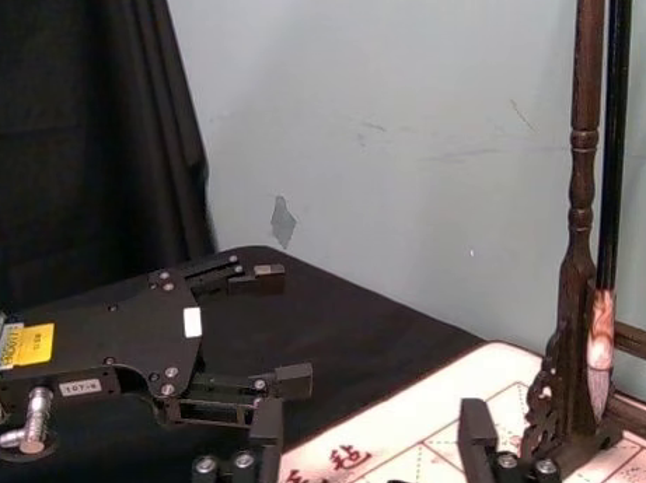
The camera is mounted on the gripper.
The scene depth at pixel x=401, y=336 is 50.9 centimetres.
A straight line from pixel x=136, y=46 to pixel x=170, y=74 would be 5.9 centimetres long.
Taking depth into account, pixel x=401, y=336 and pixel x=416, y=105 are 21.2 centimetres apart.
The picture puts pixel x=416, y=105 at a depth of 49.6 centimetres.
